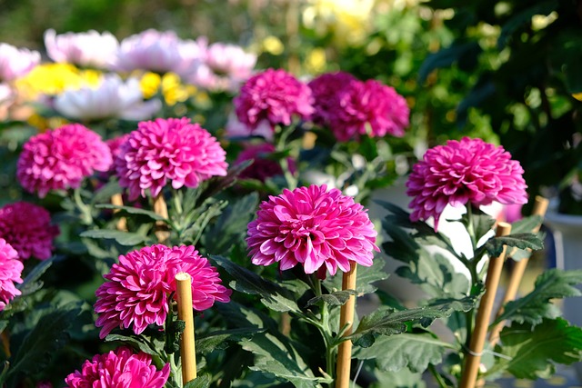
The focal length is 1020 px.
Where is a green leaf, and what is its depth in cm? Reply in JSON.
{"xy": [404, 318], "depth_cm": 71.9}
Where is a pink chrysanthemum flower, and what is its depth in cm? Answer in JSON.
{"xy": [153, 286], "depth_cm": 69.1}
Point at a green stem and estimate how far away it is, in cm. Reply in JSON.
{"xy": [83, 207], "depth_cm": 93.4}
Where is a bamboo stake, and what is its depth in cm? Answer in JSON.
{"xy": [516, 272], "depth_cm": 94.3}
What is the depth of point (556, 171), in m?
1.072
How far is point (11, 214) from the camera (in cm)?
87.2
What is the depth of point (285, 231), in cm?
68.6
